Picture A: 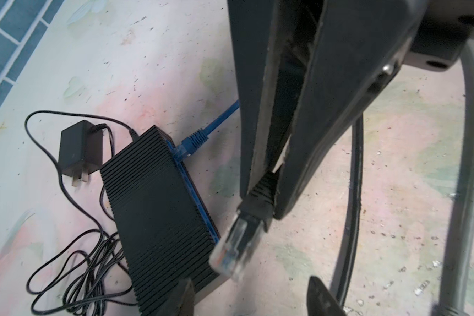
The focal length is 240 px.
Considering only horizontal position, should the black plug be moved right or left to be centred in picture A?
right
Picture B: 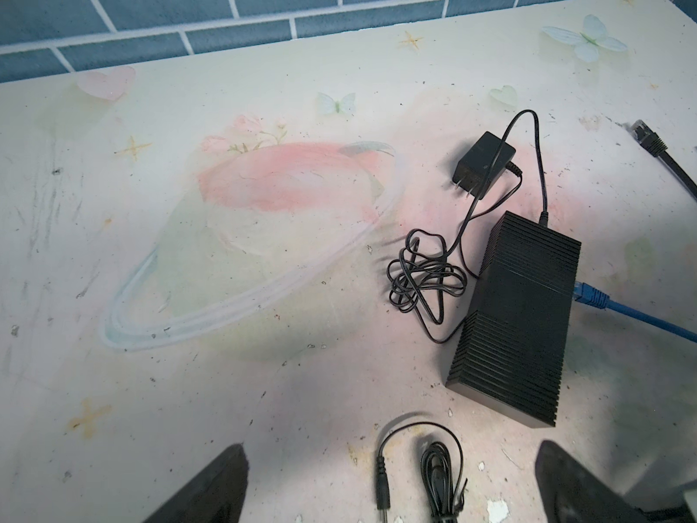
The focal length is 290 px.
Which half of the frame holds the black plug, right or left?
right
